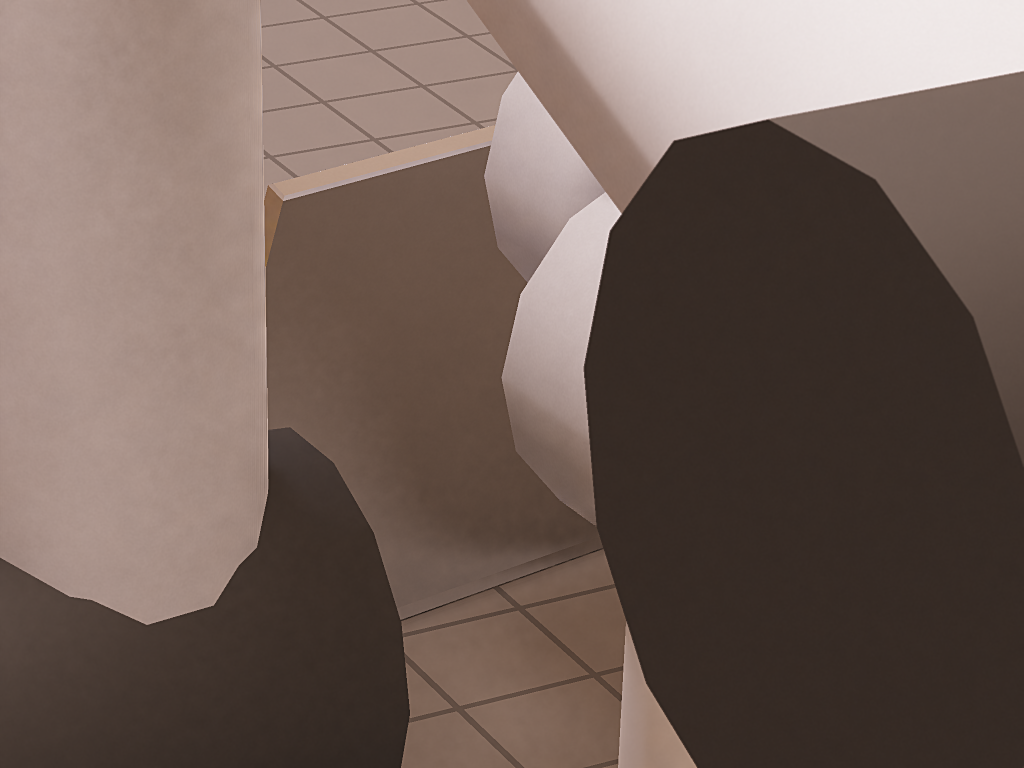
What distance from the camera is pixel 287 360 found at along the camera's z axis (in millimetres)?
1169

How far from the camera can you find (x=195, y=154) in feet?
2.95

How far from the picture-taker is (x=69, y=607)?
93.0 centimetres

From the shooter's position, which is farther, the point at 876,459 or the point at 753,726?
the point at 753,726

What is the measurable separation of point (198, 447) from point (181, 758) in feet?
0.26

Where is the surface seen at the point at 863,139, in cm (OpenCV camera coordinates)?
(4.6, -3.2, 49.5)

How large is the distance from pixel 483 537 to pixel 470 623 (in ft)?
0.10

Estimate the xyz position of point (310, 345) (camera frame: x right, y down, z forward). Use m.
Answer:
(-0.063, -0.012, 1.171)

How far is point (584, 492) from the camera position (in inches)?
39.91

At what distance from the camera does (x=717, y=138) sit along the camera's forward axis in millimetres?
512

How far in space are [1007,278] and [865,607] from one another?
2.10 inches

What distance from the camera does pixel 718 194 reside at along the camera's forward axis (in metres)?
0.52

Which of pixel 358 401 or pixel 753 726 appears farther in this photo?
pixel 358 401

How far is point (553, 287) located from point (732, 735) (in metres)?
0.48

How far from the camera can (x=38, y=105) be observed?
34.81 inches

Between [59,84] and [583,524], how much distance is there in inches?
19.63

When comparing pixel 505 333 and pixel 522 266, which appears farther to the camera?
pixel 505 333

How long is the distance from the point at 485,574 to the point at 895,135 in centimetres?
83.9

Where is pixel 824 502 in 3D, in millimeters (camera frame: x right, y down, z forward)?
(42, 16, 507)

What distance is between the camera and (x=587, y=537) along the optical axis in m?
1.35

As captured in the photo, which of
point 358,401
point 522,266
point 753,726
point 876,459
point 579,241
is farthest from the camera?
point 358,401

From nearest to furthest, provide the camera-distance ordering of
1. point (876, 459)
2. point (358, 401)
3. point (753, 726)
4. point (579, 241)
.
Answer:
point (876, 459) → point (753, 726) → point (579, 241) → point (358, 401)

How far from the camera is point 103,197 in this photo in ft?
2.93
